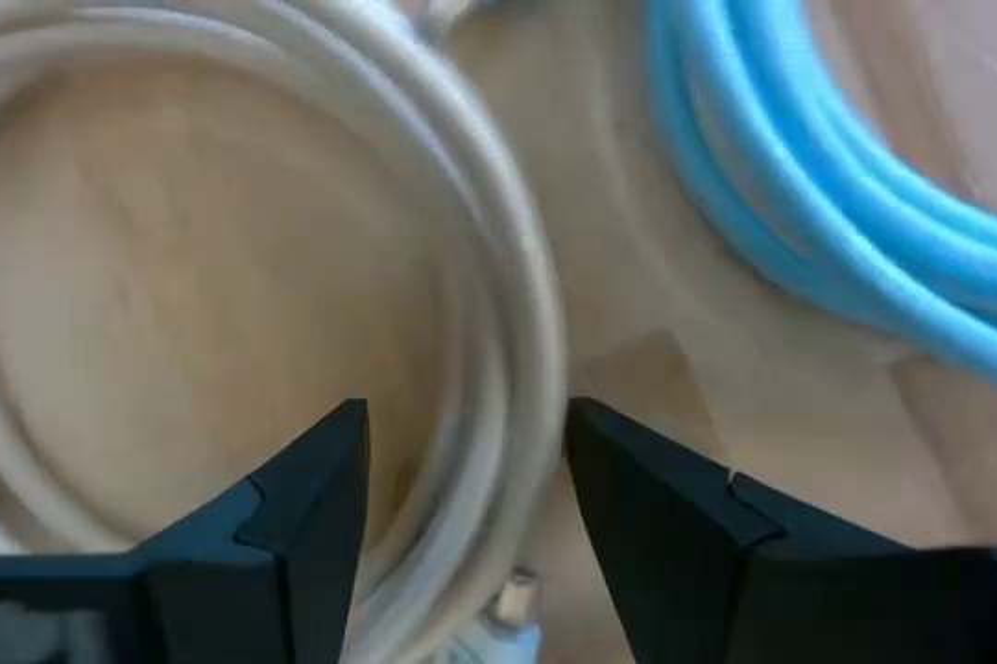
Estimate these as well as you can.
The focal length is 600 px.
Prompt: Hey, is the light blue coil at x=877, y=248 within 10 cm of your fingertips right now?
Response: Yep

